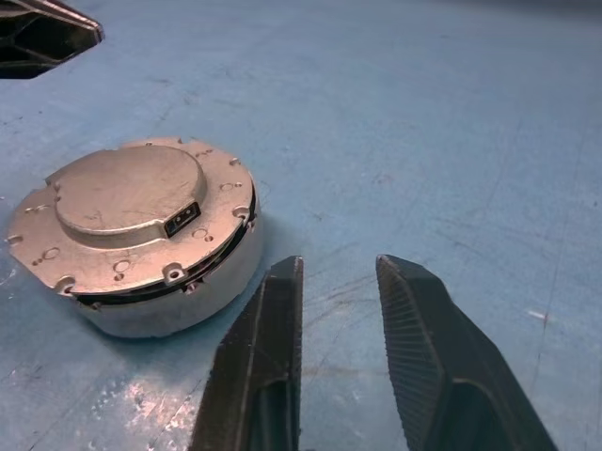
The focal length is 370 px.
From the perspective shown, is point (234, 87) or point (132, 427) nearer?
point (132, 427)

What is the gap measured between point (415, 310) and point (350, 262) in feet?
0.370

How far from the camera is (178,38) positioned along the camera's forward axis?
373mm

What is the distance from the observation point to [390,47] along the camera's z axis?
1.107ft

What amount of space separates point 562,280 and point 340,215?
0.110 meters

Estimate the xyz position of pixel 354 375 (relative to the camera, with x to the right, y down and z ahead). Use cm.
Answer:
(2.3, 6.0, 14.9)

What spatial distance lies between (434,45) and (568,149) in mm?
161

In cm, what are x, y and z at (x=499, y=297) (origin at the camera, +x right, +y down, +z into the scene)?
(9.3, 3.2, 16.9)

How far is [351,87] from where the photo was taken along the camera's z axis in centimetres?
29.4

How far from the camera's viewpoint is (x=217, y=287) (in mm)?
148

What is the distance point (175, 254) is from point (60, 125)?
0.678 feet

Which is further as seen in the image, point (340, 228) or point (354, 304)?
point (340, 228)

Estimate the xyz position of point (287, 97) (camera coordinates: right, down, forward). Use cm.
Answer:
(-0.6, -10.0, 28.9)

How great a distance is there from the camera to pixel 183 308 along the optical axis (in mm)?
143

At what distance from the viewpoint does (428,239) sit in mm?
192

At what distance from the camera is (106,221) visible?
143mm

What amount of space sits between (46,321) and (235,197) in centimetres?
10.5

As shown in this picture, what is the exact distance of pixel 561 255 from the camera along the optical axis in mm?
182

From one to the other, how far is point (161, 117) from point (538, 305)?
264 millimetres

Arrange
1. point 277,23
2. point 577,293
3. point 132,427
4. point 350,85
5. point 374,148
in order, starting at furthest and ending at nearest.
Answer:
1. point 277,23
2. point 350,85
3. point 374,148
4. point 577,293
5. point 132,427

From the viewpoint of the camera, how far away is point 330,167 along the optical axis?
232 mm

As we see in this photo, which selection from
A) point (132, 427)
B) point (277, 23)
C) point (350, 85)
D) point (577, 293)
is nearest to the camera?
point (132, 427)

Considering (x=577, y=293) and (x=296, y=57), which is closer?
(x=577, y=293)
